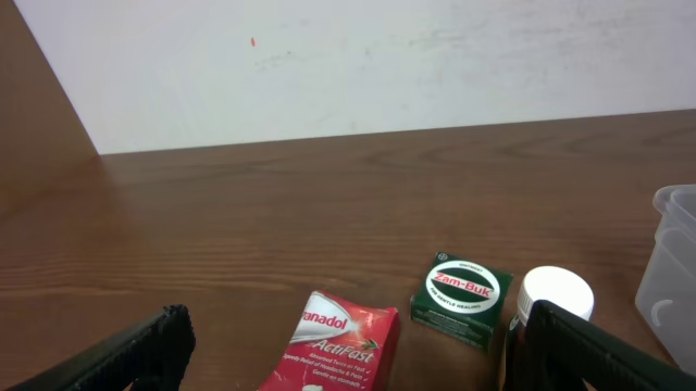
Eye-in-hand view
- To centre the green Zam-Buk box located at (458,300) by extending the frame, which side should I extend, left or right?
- Right.
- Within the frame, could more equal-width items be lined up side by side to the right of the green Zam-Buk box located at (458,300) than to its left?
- No.
